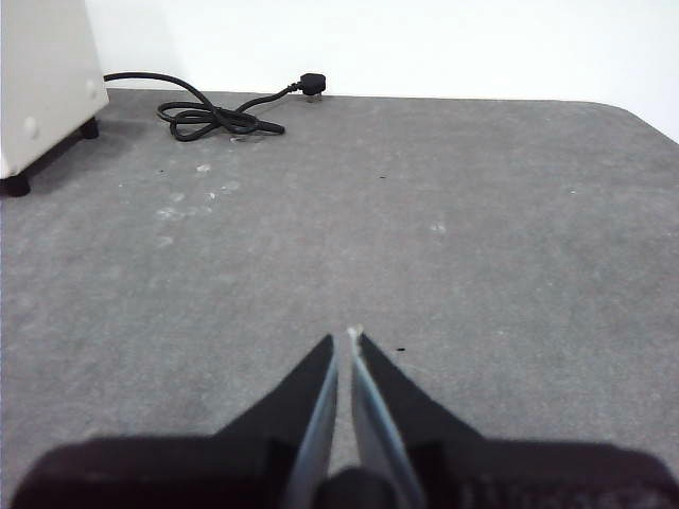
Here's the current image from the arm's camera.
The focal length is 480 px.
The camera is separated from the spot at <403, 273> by 0.357 m.
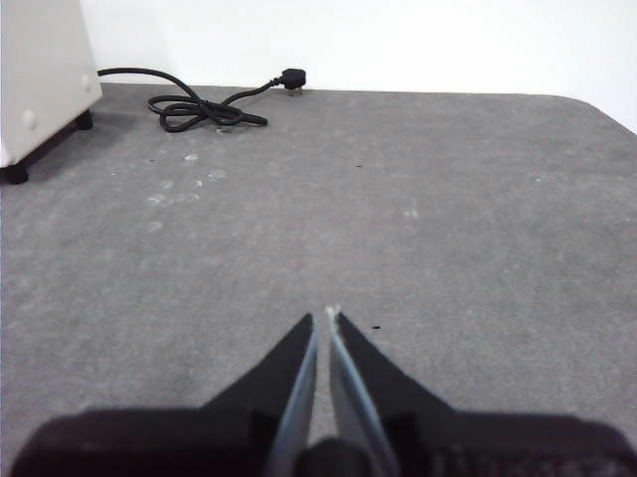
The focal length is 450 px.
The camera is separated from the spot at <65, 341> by 0.273 m.
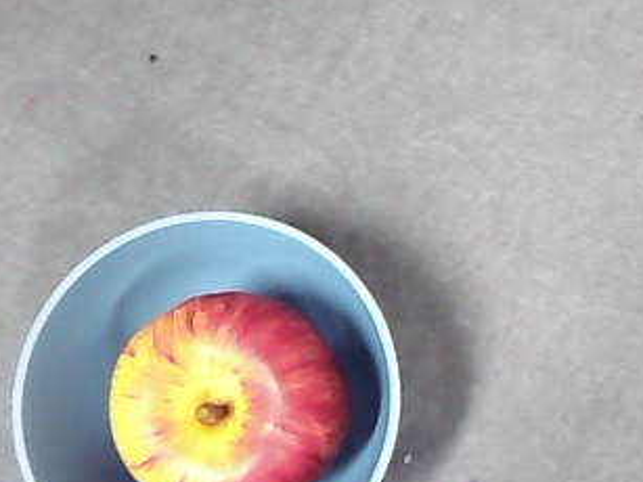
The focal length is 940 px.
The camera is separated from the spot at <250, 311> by 0.295 m.
